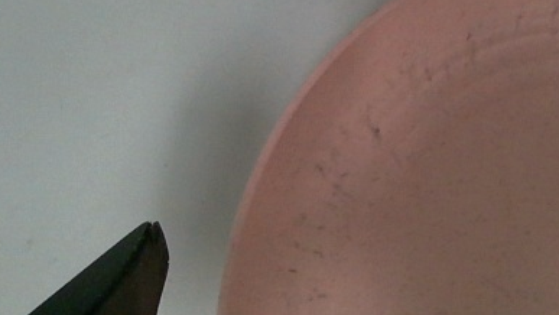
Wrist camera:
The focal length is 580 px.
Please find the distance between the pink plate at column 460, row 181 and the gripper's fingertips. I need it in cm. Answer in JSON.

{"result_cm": 8.3}

